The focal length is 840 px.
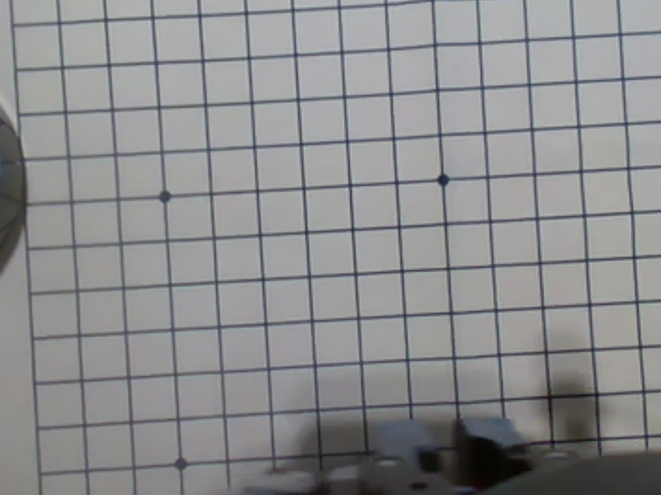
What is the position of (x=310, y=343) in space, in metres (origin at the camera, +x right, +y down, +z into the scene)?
(-0.010, 0.049, 0.427)

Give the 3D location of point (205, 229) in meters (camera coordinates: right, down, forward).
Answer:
(-0.064, -0.009, 0.426)

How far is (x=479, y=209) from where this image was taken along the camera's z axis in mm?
431

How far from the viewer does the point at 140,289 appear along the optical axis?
424mm

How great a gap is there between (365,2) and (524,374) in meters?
0.205

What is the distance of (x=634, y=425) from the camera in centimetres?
43.3

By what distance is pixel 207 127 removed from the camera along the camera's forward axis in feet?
1.400

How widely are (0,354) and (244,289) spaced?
12.8cm

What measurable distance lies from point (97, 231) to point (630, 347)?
0.276 meters

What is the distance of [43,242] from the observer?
423 millimetres

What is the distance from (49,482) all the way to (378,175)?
0.228 metres

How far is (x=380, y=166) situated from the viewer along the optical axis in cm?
43.0

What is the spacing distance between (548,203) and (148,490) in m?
0.249

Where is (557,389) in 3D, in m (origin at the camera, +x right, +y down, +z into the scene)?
(0.115, 0.072, 0.431)

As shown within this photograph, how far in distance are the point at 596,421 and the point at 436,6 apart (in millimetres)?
225

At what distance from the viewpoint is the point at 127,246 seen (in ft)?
1.392

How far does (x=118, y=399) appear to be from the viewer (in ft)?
1.389

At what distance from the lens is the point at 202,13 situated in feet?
1.400
